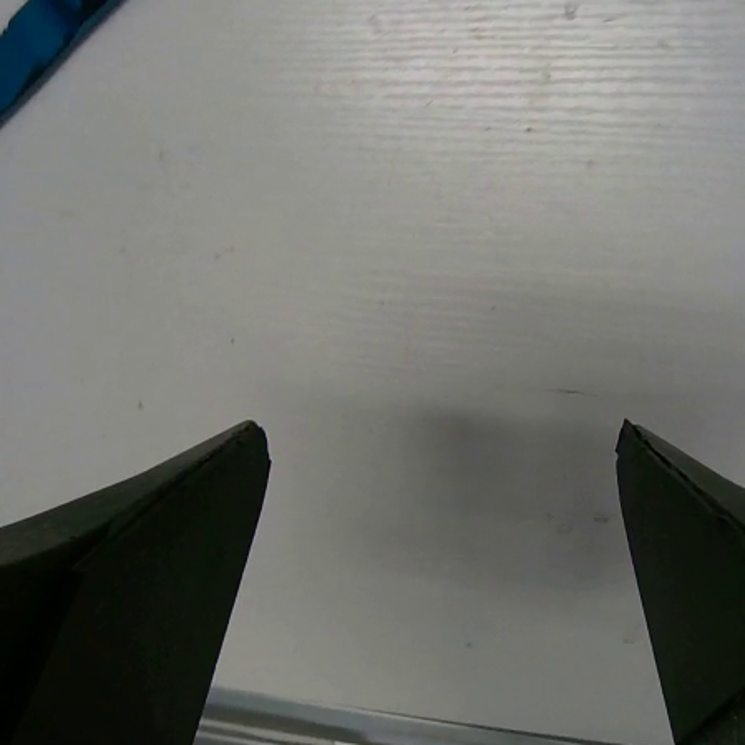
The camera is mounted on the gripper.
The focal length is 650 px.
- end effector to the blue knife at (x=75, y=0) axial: 16 cm
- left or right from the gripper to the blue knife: left
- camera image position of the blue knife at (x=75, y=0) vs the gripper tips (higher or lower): higher
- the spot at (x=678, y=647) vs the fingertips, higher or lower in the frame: lower
